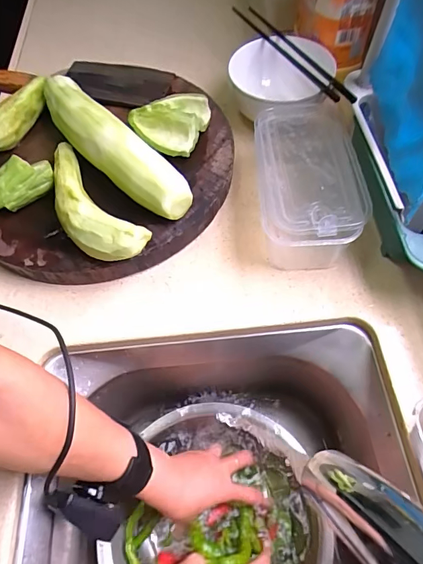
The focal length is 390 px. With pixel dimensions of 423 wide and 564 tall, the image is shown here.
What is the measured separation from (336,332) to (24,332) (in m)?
0.348

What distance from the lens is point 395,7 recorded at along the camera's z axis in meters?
0.423

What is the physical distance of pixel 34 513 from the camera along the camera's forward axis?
374mm

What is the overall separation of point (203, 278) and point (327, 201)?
16.6 centimetres

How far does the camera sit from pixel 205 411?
517mm

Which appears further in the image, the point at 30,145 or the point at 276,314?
the point at 30,145

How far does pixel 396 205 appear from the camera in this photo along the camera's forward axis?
420 millimetres

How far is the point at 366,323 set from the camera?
436 millimetres

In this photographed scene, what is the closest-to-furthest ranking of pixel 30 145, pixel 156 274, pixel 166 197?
pixel 166 197 < pixel 156 274 < pixel 30 145

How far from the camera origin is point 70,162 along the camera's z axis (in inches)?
18.47

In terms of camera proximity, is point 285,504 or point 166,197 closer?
point 166,197

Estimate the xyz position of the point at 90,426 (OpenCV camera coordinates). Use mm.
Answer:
(-106, 127, 346)

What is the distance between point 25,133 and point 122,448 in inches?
17.18

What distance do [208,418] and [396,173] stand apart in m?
0.375

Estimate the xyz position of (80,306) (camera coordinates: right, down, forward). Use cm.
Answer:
(-15.3, 2.9, 45.8)

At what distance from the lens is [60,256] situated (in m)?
0.445

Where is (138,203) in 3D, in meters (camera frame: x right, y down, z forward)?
(-0.085, -0.091, 0.457)

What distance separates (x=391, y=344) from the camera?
421 mm

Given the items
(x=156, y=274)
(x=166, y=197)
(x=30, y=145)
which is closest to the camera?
(x=166, y=197)

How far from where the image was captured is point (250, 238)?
0.489 m

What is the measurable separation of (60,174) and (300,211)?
0.910 ft

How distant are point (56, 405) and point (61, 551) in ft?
0.580
